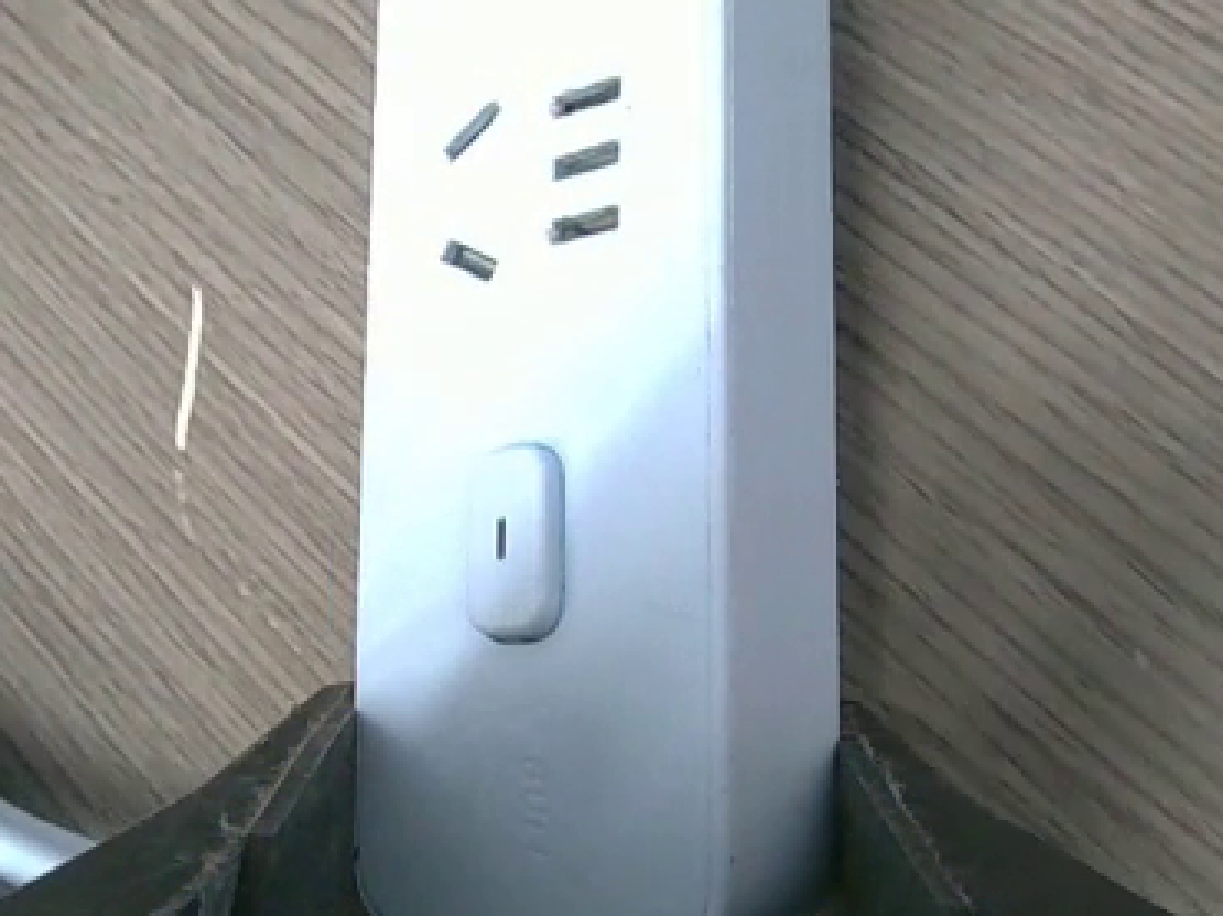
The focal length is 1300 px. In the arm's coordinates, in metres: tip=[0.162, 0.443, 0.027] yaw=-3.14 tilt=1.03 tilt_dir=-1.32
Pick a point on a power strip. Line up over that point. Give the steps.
Power strip: at (599, 458)
Going straight down, the gripper lands at: (605, 736)
Gap right in the image: about 0.012 m
Gap up in the image: about 0.026 m
Image right, in the arm's axes = (cos(yaw), sin(yaw)) = (cos(-3.14), sin(-3.14)) = (-1.000, -0.002)
Image up, in the arm's axes = (-sin(yaw), cos(yaw)) = (0.002, -1.000)
Move = gap right * image right + gap up * image up = 0.012 * (-1.000, -0.002) + 0.026 * (0.002, -1.000) = (-0.012, -0.026) m
New position = tip + move = (0.162, 0.443) + (-0.012, -0.026) = (0.150, 0.417) m
Length of the move = sqrt((-0.012)^2 + (-0.026)^2) = 0.029 m
Lined up to begin with (within 0.02 m)? 0.029 >= 0.02, so no
